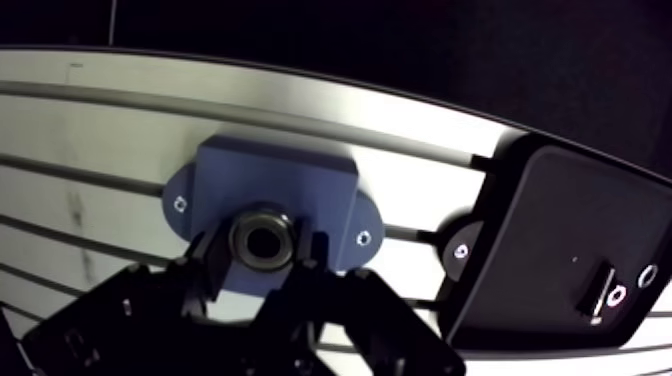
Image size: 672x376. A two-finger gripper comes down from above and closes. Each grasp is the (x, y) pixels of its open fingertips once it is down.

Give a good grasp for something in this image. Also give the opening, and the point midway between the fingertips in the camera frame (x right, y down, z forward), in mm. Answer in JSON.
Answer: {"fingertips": [[567, 326], [629, 266]], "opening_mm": 69, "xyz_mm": [207, 76, 236]}

